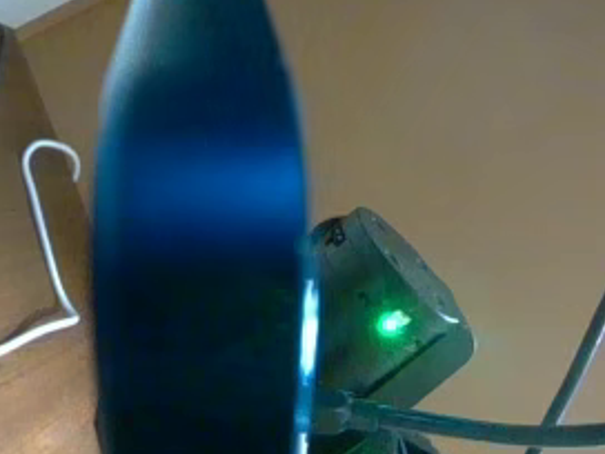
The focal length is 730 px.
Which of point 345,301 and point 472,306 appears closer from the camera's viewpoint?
point 345,301

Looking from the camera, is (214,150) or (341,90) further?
(341,90)

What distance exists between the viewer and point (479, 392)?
0.891 metres

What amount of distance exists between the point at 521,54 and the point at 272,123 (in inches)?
35.41

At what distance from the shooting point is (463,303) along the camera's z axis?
895 millimetres

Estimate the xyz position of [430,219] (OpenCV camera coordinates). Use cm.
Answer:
(15.0, -0.8, 89.9)

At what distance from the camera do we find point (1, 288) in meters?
0.686

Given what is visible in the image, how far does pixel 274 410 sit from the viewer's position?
0.048m

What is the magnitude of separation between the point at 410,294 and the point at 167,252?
0.740 ft

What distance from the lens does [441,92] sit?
35.45 inches

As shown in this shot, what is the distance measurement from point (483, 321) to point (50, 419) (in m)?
0.514

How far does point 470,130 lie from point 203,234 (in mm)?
883

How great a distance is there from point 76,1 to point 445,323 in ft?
2.770

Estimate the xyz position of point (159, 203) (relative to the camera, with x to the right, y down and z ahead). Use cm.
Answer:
(-0.9, -0.1, 4.5)

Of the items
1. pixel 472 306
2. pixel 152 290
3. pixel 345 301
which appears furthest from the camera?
pixel 472 306

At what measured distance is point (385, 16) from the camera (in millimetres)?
908

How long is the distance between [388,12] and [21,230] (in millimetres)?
508

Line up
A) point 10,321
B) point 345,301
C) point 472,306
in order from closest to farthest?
1. point 345,301
2. point 10,321
3. point 472,306

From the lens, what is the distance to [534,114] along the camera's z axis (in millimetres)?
888

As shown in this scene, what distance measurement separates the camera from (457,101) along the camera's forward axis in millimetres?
898

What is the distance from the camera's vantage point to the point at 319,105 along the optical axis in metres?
0.918

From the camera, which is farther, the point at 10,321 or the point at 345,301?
the point at 10,321

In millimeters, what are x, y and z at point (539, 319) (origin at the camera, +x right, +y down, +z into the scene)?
(275, 110, 889)
